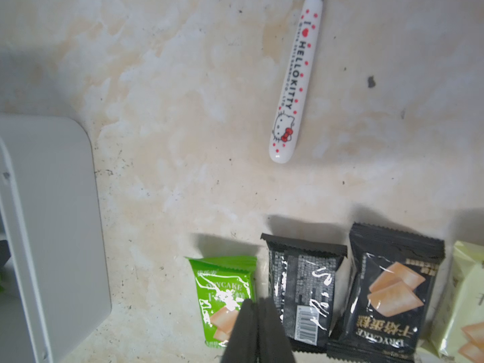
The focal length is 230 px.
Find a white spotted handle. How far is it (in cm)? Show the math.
Position in the image: (292, 92)
Opposite edges: (289, 58), (313, 63)
Apparent size = sqrt((313 - 289)^2 + (63 - 58)^2) = 25 px
Physical size: about 1.3 cm
Depth = focal length * physical size / apparent size = 230 * 1.3 / 25 = 12.0 cm
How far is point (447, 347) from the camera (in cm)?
13.1
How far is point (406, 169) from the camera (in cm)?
13.0
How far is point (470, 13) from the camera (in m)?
0.11
